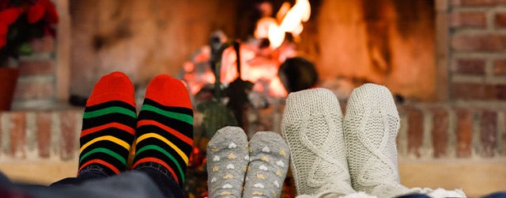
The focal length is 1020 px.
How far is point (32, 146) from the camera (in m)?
2.201
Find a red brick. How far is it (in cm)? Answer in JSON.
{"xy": [414, 130], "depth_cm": 220.6}
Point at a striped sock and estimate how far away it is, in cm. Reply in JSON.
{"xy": [165, 127], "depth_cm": 189.7}
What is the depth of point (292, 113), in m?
1.908
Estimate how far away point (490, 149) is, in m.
2.208
